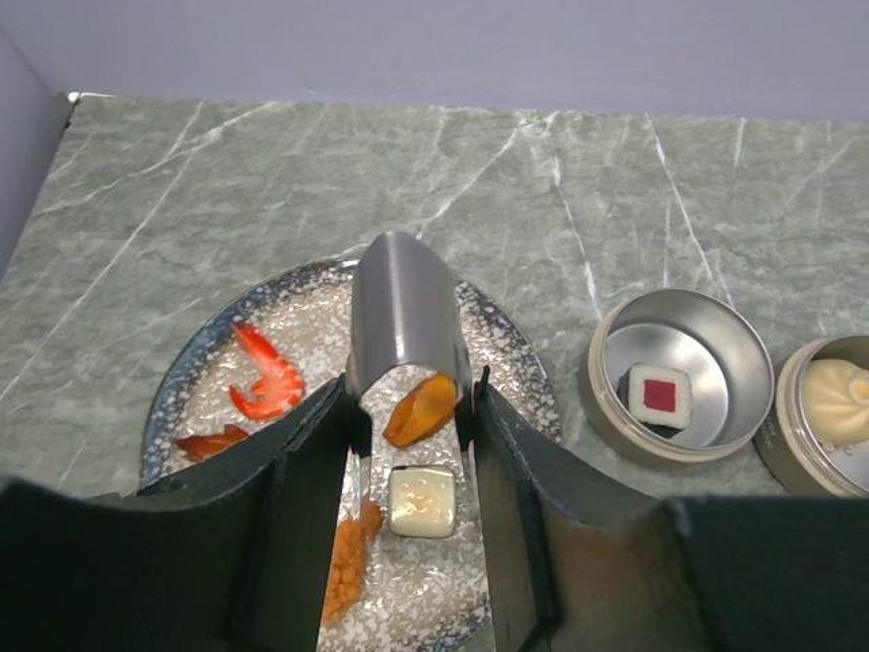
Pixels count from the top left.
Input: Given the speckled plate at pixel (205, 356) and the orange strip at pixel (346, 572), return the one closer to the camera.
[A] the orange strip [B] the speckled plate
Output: A
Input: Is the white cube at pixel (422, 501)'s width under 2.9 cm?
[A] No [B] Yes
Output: A
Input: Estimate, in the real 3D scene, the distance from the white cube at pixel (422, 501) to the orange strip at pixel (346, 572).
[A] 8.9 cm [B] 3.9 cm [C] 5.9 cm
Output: C
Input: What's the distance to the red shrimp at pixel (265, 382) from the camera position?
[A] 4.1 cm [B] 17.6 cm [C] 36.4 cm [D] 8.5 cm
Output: C
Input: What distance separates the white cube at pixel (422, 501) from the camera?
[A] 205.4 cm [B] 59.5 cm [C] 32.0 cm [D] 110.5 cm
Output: C
